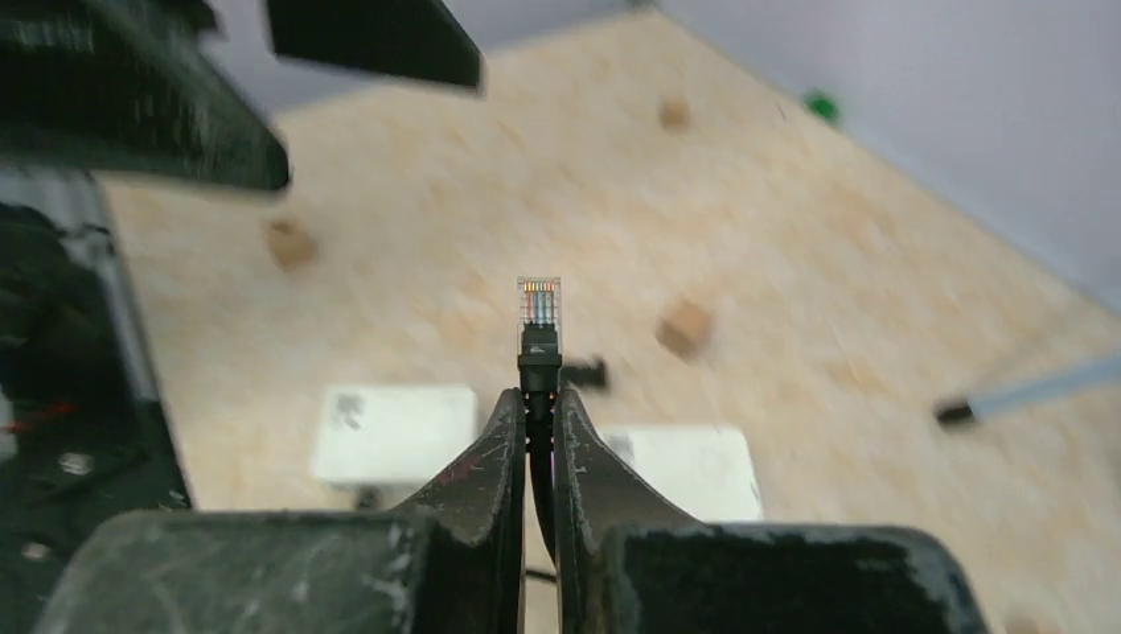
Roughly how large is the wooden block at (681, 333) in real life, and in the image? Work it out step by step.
Real span ≈ 4.0 cm
Opposite edges: (670, 351), (698, 307)
Span in the image = √((698 - 670)² + (351 - 307)²) = 52 px
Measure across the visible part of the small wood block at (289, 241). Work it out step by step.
Real span ≈ 4.1 cm
Opposite edges: (279, 220), (301, 265)
Span in the image = √((301 - 279)² + (265 - 220)²) = 50 px
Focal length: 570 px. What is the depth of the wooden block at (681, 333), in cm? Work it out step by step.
Depth = focal length · real span / span in the image = 570 · 4.0 / 52 = 43.8 cm
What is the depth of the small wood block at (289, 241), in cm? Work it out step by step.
Depth = focal length · real span / span in the image = 570 · 4.1 / 50 = 46.7 cm
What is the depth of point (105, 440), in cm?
37.8
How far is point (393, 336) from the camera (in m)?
0.450
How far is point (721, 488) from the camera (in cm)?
36.6
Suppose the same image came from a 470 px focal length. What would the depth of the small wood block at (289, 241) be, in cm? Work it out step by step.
Depth = focal length · real span / span in the image = 470 · 4.1 / 50 = 38.5 cm
